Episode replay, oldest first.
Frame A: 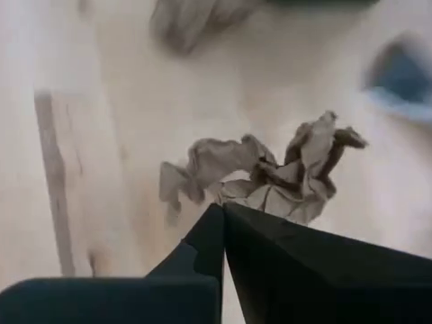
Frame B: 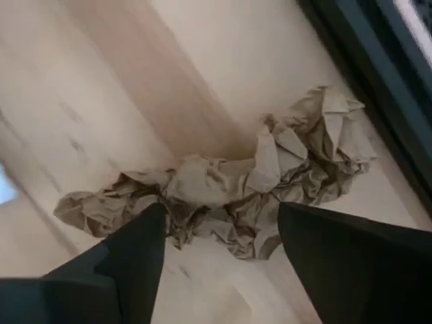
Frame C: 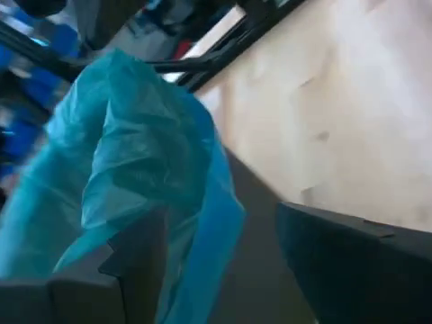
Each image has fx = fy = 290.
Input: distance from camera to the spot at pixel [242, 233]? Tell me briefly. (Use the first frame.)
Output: Around 8.0cm.
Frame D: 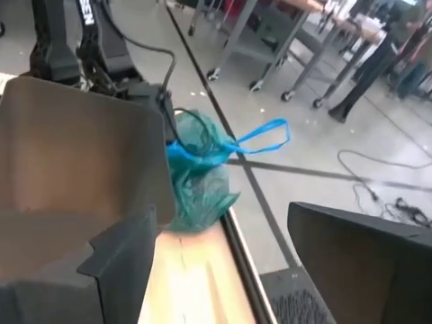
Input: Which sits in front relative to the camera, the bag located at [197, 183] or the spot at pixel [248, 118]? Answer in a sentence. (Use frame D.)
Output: The closer one is the bag located at [197, 183].
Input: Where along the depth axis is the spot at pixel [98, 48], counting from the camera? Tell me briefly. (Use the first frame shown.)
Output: Looks like 19.1cm.
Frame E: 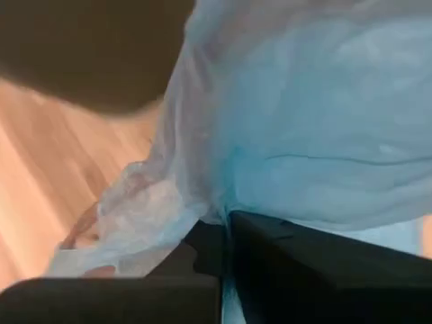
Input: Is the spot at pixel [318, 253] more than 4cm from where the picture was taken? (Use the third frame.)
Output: Yes.
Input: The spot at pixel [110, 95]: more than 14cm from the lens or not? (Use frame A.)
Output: Yes.
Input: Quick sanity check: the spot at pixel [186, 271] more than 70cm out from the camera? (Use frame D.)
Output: No.
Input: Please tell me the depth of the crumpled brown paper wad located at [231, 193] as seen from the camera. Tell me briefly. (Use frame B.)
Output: Estimated at 10.7cm.
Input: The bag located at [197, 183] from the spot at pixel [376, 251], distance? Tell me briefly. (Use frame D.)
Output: Best guess: 49.9cm.
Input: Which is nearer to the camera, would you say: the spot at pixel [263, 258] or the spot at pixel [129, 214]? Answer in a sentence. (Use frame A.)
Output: It's the spot at pixel [263, 258].
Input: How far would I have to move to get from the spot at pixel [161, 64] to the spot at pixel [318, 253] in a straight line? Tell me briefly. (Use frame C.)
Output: ~58.6cm
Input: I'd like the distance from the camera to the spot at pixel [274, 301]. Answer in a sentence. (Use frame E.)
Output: The depth is 6.5cm.
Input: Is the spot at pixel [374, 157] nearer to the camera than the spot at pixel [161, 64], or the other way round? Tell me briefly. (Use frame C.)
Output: The spot at pixel [374, 157].
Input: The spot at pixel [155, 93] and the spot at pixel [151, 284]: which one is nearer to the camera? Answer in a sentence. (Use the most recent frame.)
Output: I'd say the spot at pixel [151, 284].
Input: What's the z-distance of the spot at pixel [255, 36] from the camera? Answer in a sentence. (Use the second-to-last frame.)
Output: That's 353.2cm.
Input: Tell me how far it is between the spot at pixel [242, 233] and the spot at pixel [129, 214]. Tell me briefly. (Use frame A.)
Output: Roughly 11.8cm.
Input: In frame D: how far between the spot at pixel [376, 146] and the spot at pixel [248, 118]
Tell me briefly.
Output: 187.9cm or so.
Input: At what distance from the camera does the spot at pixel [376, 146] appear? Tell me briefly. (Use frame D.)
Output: 373.5cm from the camera.
